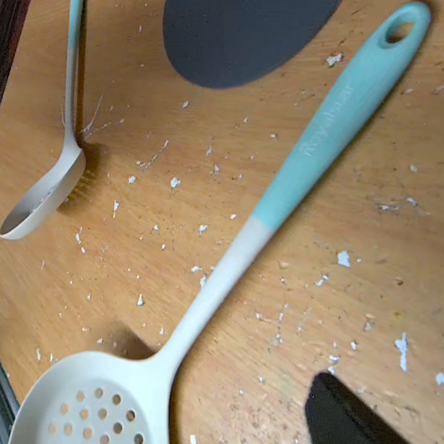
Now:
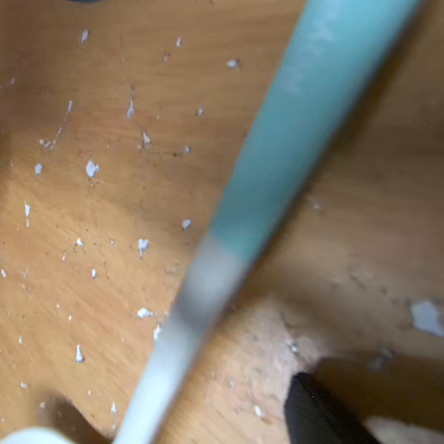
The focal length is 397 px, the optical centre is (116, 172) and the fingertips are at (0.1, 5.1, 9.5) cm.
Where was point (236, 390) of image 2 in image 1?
[253, 306]
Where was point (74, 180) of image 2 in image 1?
[159, 188]
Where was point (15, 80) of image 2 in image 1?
[124, 120]
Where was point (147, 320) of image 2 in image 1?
[198, 273]
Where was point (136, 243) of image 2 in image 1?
[198, 227]
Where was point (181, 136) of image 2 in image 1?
[238, 169]
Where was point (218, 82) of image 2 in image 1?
[264, 144]
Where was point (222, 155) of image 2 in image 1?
[261, 181]
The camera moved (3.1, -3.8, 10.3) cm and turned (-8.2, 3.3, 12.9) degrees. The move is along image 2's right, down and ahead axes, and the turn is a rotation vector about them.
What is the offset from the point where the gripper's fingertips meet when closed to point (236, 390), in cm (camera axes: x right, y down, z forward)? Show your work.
Match in image 1: (253, 306)
Lens distortion: small
Without the rotation = (253, 306) rotated by (8.2, -3.3, -12.9) degrees = (243, 214)
Parallax in y = 214 − 390 = -176 px
Pixels from centre = 214 − 172 = 42 px
Depth = (focal length × move down − pixels from centre × move ahead) ÷ parallax = (397 × (-3.8) − 42 × 10.3) ÷ (-176) = (-1508.6 − 432.6) ÷ (-176) = -1941.2 ÷ (-176) = 11.0 cm
Right of the camera ≈ 3.3 cm
Down from the camera ≈ 5.7 cm
Offset = (right, down, depth) − fingertips = (3.3, 5.7, 11.0) − (0.1, 5.1, 9.5) = (3.2, 0.6, 1.5) cm
Would the fingertips close on that exact spot? maybe
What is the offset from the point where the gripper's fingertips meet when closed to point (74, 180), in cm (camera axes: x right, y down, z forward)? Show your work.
Match in image 1: (159, 188)
Lens distortion: small
Without the rotation = (159, 188) rotated by (8.2, -3.3, -12.9) degrees = (132, 124)
Parallax in x = 132 − 74 = 58 px
Pixels from centre = 132 − 116 = 16 px
Depth = (focal length × move right − pixels from centre × move ahead) ÷ parallax = (397 × 3.1 − 16 × 10.3) ÷ 58 = (1230.7 − 164.8) ÷ 58 = 1065.9 ÷ 58 = 18.4 cm
Right of the camera = (x − centre x) × depth ÷ focal length = (74 − 116) × 18.4 ÷ 397 = -1.9 cm
Down from the camera = (y − centre y) × depth ÷ focal length = (180 − 172) × 18.4 ÷ 397 = 0.4 cm
Offset = (right, down, depth) − fingertips = (-1.9, 0.4, 18.4) − (0.1, 5.1, 9.5) = (-2.0, -4.7, 8.9) cm
Would the fingertips close on that exact spot? no
